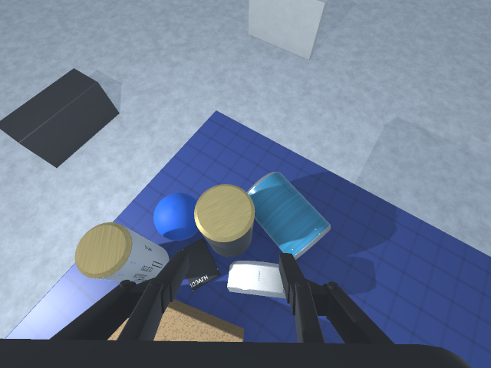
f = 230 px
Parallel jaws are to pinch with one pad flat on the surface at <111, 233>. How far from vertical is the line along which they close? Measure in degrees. 0 degrees
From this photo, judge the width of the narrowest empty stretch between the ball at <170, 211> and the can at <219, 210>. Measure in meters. 0.008 metres
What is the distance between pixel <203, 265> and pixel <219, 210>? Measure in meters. 0.127 metres
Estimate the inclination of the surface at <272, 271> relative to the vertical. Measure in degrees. 78 degrees
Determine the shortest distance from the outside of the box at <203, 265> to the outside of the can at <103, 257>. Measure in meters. 0.012 metres
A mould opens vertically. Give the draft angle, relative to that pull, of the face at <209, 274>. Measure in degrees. 89 degrees
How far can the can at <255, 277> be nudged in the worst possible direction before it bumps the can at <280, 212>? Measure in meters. 0.012 metres
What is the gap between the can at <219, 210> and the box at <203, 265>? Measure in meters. 0.005 metres
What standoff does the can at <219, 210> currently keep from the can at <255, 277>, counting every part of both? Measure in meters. 0.012 metres
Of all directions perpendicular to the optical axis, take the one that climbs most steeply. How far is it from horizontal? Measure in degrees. 25 degrees
